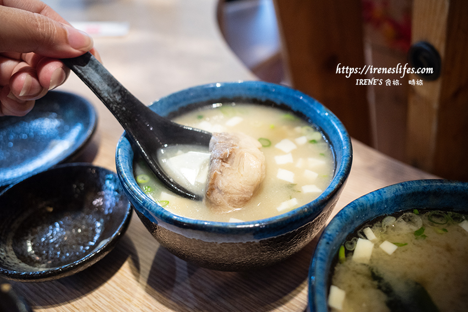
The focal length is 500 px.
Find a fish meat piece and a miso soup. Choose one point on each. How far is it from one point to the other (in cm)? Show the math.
Fish meat piece: pixel (233, 170), depth: about 25.2 cm
Miso soup: pixel (279, 149), depth: about 29.1 cm
Offset in the image plane: about 2.9 cm
Depth offset = 29.1 - 25.2 = 3.9 cm
Straight-line distance = sqrt(offset in the image plane^2 + depth offset^2) = sqrt(2.9^2 + 3.9^2) = 4.9 cm
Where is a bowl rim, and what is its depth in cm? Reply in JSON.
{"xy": [251, 224], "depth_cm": 20.6}
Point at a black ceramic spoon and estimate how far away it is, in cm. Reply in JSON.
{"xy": [137, 118], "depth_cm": 26.9}
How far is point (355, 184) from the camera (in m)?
0.30
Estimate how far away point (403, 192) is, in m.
0.22
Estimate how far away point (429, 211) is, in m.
0.22
